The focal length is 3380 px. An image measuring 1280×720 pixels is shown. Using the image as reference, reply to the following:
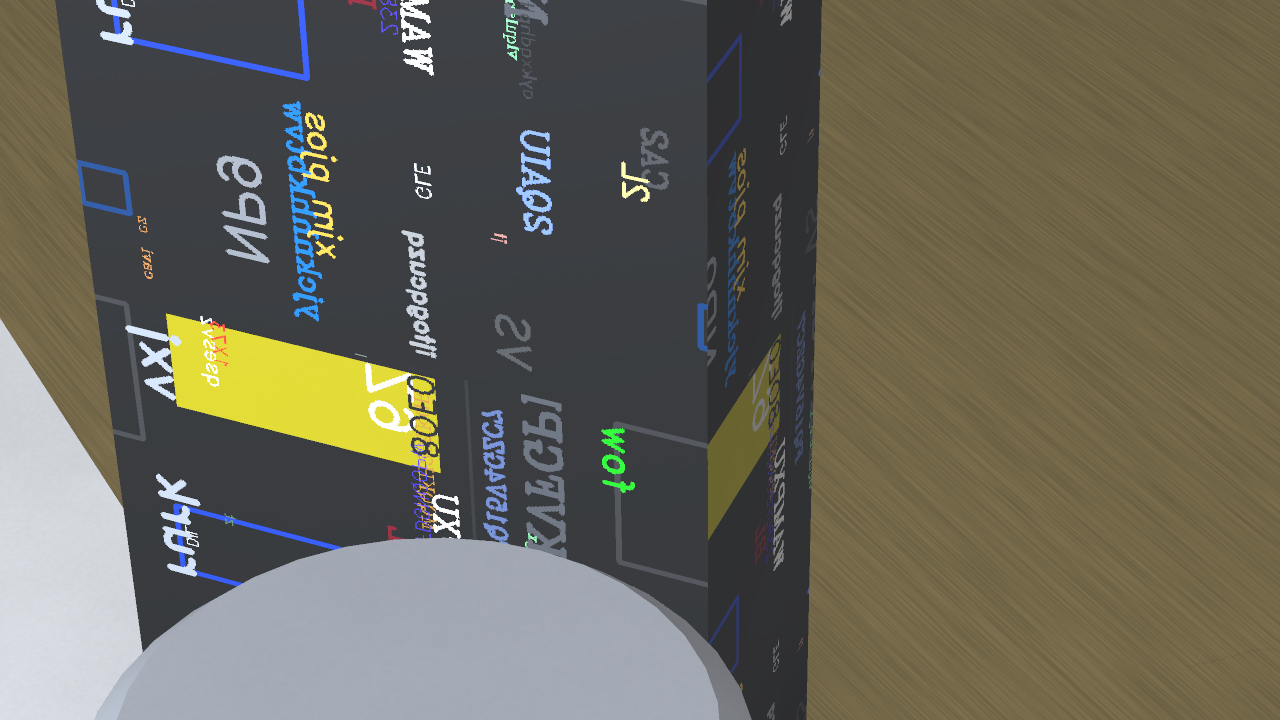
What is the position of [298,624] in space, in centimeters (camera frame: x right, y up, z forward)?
(-3.8, -3.0, 38.0)

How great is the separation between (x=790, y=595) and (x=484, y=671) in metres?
0.131

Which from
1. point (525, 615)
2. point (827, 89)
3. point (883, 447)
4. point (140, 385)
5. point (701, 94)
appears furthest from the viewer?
point (827, 89)

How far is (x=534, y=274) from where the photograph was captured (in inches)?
17.28

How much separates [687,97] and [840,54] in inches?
11.00

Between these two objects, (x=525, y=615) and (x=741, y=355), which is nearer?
(x=525, y=615)

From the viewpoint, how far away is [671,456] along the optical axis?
1.468 ft

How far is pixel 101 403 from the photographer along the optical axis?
597 millimetres

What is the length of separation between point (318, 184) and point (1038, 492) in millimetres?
175

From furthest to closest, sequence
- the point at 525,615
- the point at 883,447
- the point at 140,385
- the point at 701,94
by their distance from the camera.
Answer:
the point at 883,447 → the point at 140,385 → the point at 701,94 → the point at 525,615

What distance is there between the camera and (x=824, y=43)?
692 millimetres

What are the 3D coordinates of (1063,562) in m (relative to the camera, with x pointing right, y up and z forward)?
(0.070, -0.033, 0.559)

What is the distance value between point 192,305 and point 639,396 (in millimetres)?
67

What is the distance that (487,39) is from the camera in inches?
16.54

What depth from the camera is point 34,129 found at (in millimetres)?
670

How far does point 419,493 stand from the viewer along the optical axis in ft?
1.542

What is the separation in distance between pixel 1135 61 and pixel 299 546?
10.39 inches

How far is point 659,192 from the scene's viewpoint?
0.423 metres

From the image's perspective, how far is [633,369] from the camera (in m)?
0.441

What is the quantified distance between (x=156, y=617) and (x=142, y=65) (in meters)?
0.099

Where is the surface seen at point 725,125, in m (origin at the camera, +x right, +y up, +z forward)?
(0.011, 0.029, 0.421)

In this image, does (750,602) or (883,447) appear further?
(883,447)

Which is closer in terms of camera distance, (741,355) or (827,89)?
(741,355)
